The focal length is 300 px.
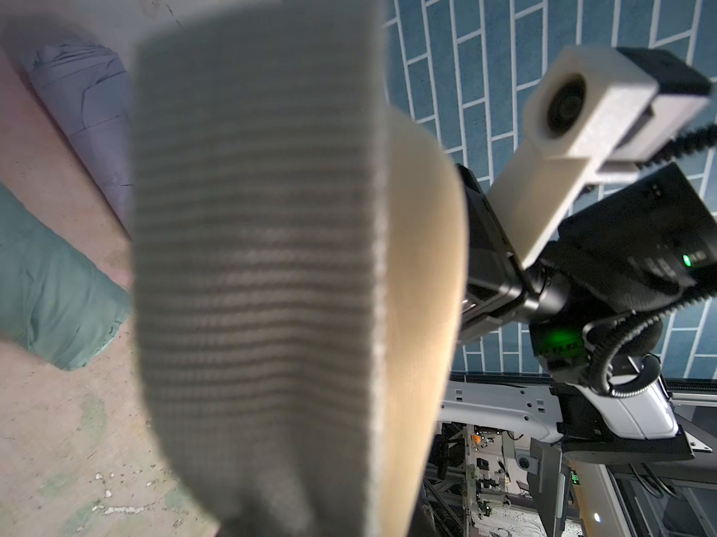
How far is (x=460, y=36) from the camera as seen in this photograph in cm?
53.7

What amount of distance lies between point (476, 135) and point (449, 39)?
0.152 m

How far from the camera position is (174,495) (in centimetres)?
24.7

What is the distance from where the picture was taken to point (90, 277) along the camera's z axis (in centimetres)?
17.4

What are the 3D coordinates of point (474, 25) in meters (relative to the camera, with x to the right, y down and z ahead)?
(0.178, -0.359, 0.527)

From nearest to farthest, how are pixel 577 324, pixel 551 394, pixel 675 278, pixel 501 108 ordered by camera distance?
pixel 675 278 < pixel 577 324 < pixel 551 394 < pixel 501 108

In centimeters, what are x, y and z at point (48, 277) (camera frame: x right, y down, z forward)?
(-17.9, 0.4, 15.4)

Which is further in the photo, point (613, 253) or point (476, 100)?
point (476, 100)

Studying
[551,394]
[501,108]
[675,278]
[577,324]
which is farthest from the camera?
[501,108]

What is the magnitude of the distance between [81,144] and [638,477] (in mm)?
779

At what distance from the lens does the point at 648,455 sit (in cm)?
38.7

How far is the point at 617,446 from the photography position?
1.305 feet

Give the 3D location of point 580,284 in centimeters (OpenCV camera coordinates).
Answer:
(13.2, 1.0, 19.9)

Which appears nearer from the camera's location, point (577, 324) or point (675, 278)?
point (675, 278)

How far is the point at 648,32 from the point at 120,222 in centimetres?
69.3

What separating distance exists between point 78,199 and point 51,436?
0.511ft

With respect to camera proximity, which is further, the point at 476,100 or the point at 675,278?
the point at 476,100

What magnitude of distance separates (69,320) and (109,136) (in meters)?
0.121

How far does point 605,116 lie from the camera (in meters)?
0.121

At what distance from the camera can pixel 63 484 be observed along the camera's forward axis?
0.174m

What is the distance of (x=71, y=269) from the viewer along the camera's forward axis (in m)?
0.164

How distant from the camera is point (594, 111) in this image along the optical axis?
12.1 cm
